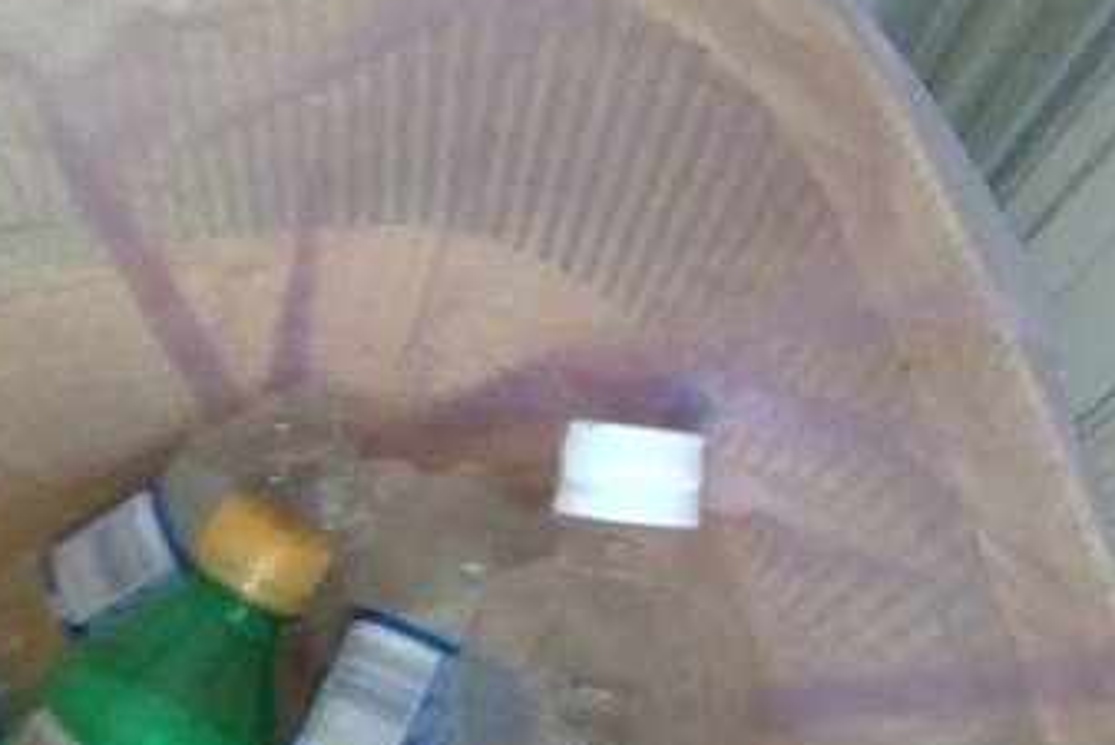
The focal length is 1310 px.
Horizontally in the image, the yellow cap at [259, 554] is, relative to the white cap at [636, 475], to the left.
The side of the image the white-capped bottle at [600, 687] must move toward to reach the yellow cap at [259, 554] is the left.
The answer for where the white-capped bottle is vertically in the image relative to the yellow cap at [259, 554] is down.
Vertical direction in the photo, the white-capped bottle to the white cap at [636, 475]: up.
